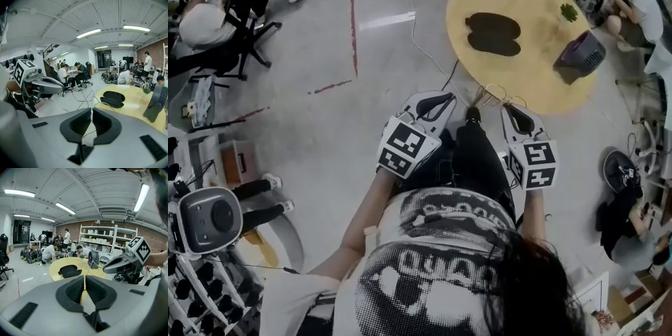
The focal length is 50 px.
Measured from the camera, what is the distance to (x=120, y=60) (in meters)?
2.642

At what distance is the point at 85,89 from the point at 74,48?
4.339m

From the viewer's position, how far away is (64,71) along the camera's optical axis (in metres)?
1.678

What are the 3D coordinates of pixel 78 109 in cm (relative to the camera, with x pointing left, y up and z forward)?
(15.8, -63.6, 119.5)

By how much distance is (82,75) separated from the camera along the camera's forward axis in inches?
83.19

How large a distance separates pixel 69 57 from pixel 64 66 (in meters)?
3.766

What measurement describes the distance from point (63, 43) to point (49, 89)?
13.167 feet

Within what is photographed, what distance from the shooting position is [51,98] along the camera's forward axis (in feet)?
5.947

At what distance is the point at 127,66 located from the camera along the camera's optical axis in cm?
391.3

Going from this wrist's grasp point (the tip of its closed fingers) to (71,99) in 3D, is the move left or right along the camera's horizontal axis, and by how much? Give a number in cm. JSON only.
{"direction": "left", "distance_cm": 43.7}

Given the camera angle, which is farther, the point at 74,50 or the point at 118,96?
the point at 74,50

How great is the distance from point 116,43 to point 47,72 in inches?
272.75

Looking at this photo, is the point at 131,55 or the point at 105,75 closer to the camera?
the point at 105,75

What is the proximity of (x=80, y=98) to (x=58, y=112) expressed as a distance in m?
0.775

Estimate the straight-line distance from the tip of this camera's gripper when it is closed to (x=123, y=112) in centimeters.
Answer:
25.9

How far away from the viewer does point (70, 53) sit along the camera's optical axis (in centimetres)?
456.5

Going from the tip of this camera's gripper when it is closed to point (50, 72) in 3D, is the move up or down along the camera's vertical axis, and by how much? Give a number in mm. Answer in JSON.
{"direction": "up", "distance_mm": 456}

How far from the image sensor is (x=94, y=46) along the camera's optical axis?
388.6 centimetres

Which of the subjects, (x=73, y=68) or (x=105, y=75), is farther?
(x=73, y=68)

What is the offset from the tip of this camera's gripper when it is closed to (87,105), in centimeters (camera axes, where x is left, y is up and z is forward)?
(-6.2, -52.5, 113.9)

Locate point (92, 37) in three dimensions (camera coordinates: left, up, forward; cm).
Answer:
(-49.6, 317.7, 258.5)

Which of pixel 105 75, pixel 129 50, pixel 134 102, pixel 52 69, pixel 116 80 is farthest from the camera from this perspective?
pixel 129 50

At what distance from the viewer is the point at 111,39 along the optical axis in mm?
2545

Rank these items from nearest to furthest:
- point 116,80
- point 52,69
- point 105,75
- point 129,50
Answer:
point 52,69 < point 116,80 < point 105,75 < point 129,50

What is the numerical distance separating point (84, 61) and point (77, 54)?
1.024 m

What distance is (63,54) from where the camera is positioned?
16.204ft

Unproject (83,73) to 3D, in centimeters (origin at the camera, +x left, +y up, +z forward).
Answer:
(2.6, 46.2, 205.8)
